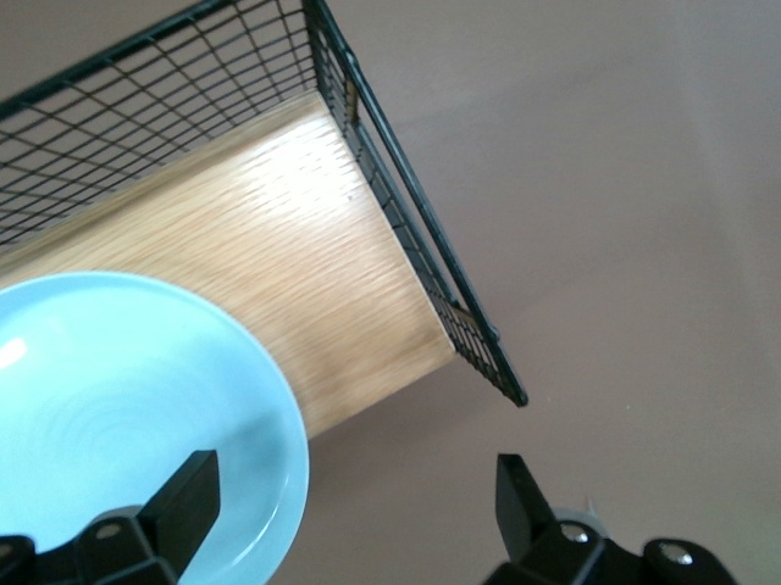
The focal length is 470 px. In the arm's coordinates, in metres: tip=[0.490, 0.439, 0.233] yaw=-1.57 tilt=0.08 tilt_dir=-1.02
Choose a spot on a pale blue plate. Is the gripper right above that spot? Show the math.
Pale blue plate: pixel (128, 374)
Spot straight below the gripper: (359, 398)
Gap right in the image ≈ -0.112 m
Gap up in the image ≈ 0.018 m
Image right, in the arm's axes = (cos(yaw), sin(yaw)) = (cos(-1.57), sin(-1.57)) = (0.001, -1.000)
Image up, in the arm's axes = (-sin(yaw), cos(yaw)) = (1.000, 0.001)
Move = gap right × image right + gap up × image up = -0.112 × (0.001, -1.000) + 0.018 × (1.000, 0.001) = (0.018, 0.112) m
Target = tip + move = (0.490, 0.439) + (0.018, 0.112) = (0.508, 0.551) m
Distance to move = √(0.018² + 0.112²) = 0.113 m
Lined up (within 0.02 m)? 0.113 ≥ 0.02, so no
